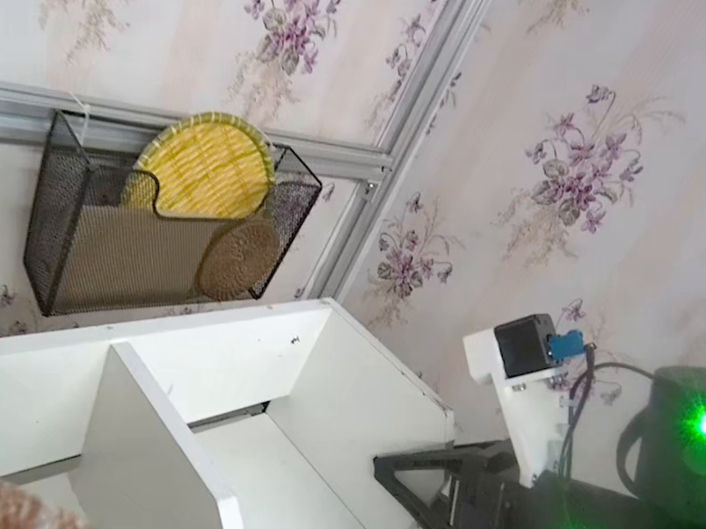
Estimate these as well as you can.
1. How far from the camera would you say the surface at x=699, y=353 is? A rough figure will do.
0.67 m.
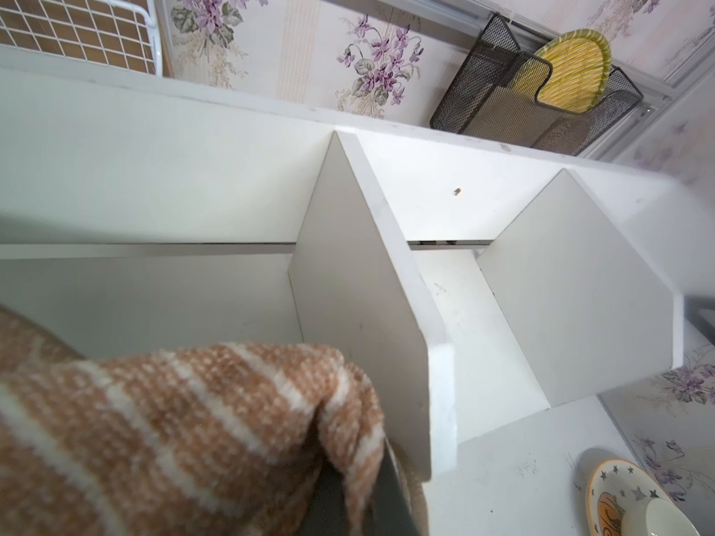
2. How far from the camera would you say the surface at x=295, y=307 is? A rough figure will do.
0.21 m.
